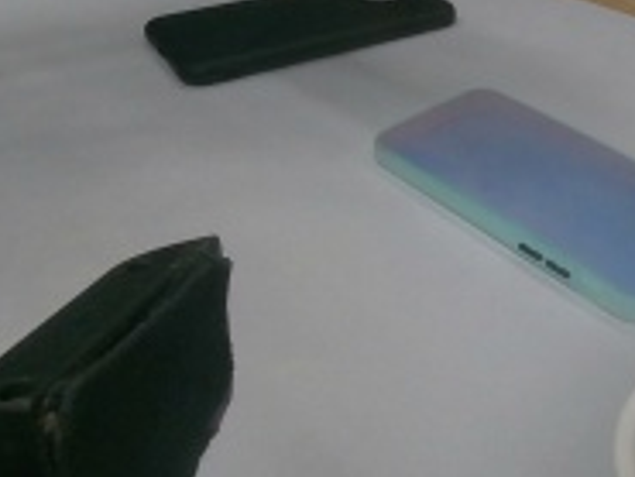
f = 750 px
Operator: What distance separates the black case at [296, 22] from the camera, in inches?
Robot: 16.7
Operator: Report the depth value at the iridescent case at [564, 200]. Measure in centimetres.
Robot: 27.9
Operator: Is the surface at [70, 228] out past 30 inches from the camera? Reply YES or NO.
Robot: NO
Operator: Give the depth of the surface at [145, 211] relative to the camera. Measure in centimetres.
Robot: 31.1
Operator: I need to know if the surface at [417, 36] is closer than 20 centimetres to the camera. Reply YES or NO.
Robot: NO
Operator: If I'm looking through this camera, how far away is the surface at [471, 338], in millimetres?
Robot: 238
